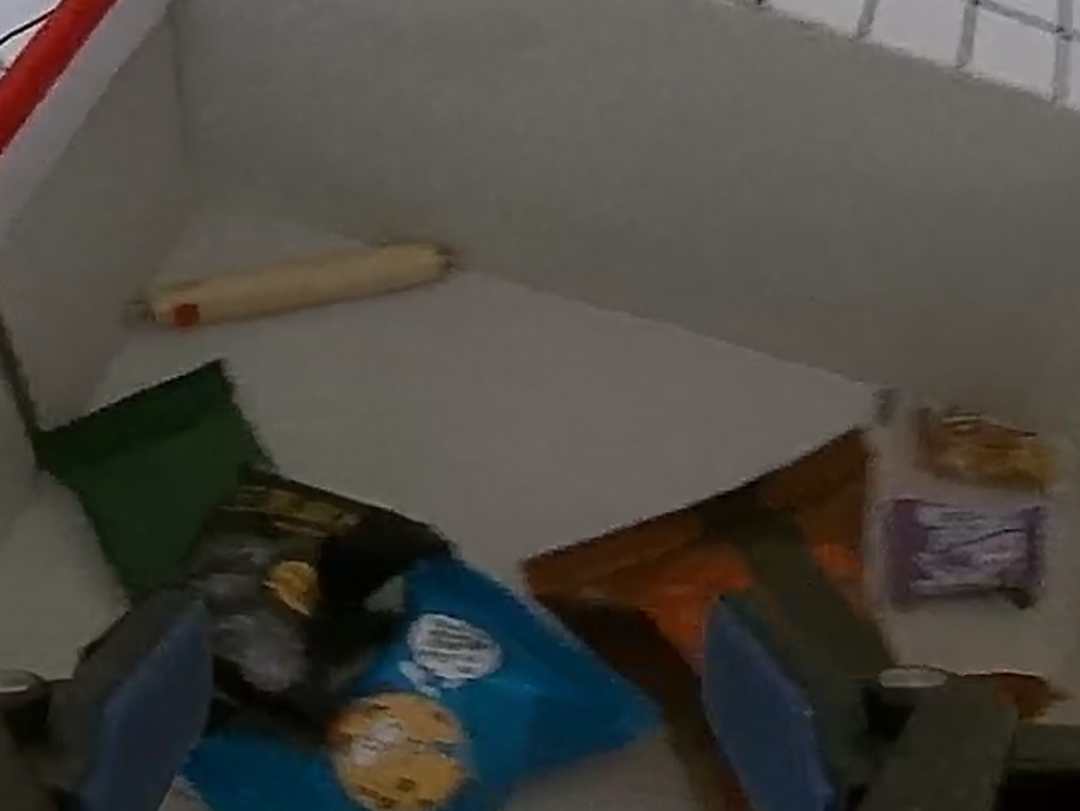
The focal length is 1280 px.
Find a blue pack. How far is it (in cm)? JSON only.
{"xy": [476, 695], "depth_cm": 25.2}
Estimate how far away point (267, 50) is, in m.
0.322
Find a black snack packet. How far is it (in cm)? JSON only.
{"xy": [287, 564], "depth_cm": 25.4}
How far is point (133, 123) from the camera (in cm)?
31.0
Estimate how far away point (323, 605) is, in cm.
25.3
